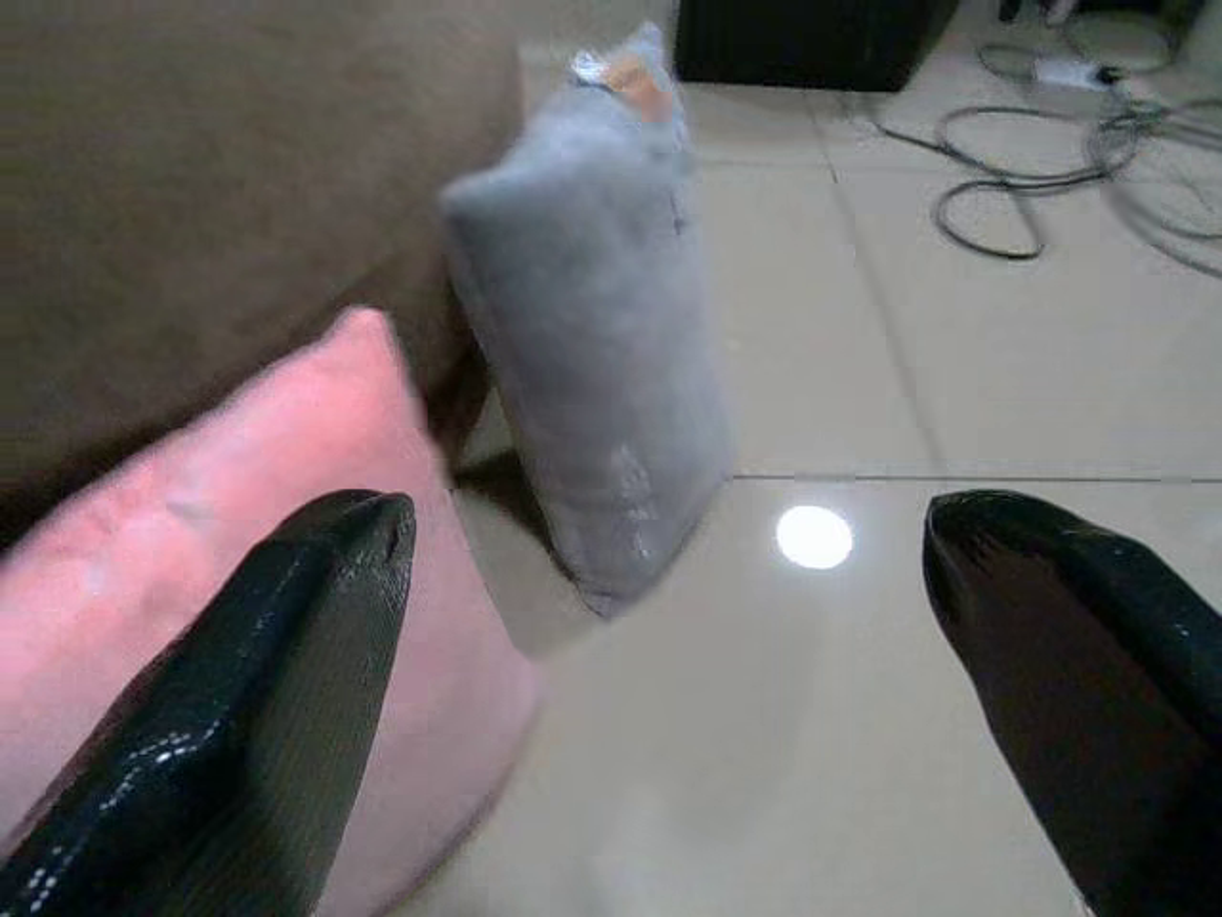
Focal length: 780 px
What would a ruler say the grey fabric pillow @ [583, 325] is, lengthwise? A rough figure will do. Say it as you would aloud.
forty centimetres

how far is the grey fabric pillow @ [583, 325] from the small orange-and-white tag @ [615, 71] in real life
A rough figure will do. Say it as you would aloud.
eighteen centimetres

